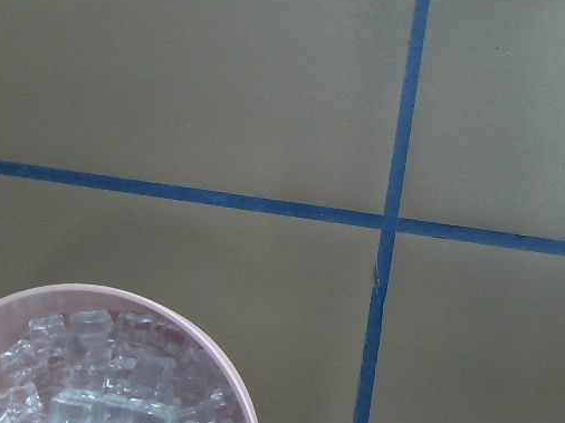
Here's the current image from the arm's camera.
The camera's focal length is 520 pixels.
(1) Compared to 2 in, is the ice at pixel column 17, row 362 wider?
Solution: no
